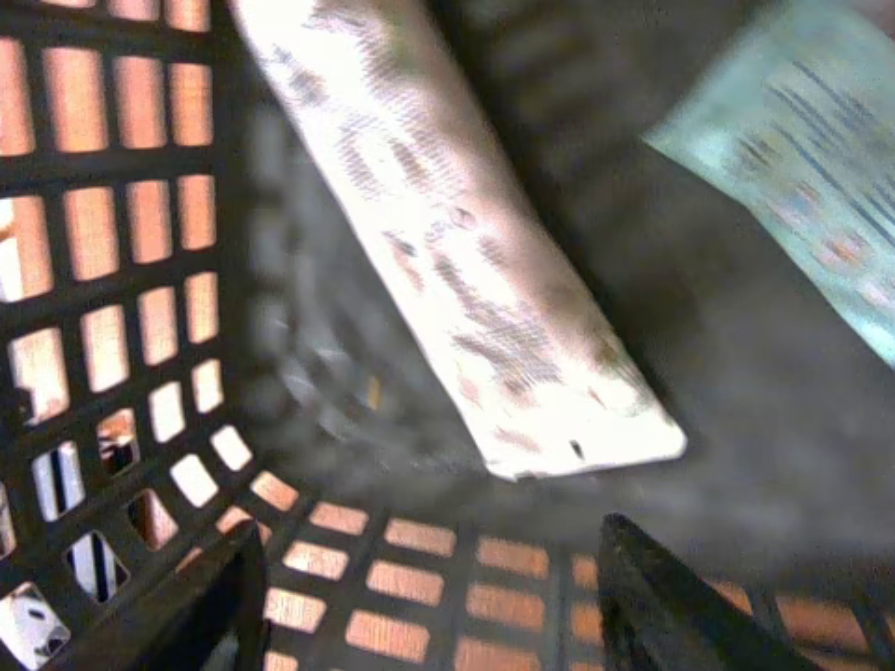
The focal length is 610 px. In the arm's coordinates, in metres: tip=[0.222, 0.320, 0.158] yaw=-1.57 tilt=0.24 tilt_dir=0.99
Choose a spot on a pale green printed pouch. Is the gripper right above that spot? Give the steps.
Pale green printed pouch: pixel (821, 129)
Where the gripper would land: (503, 336)
Gap right in the image ≈ 0.083 m
Gap up in the image ≈ 0.064 m
Image right, in the arm's axes = (cos(yaw), sin(yaw)) = (cos(-1.57), sin(-1.57)) = (0.001, -1.000)
Image up, in the arm's axes = (-sin(yaw), cos(yaw)) = (1.000, 0.001)
Move = gap right × image right + gap up × image up = 0.083 × (0.001, -1.000) + 0.064 × (1.000, 0.001) = (0.064, -0.083) m
Target = tip + move = (0.222, 0.320) + (0.064, -0.083) = (0.286, 0.237) m
Distance to move = √(0.064² + (-0.083)²) = 0.105 m
Lined up (within 0.02 m)? 0.105 ≥ 0.02, so no
